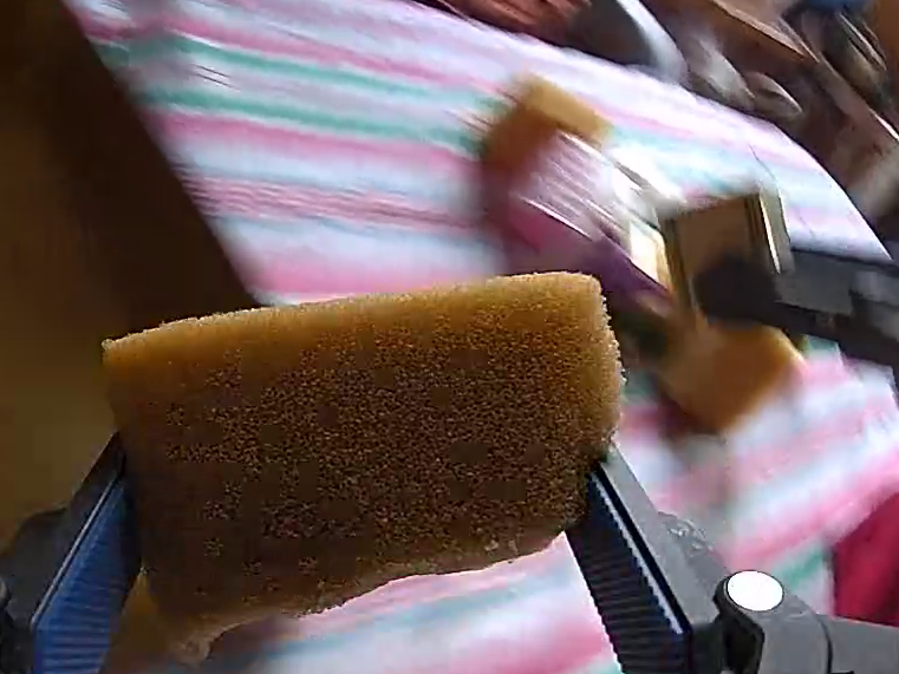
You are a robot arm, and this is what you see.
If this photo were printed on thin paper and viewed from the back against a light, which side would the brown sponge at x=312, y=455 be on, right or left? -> right
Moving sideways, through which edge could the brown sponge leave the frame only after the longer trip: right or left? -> right
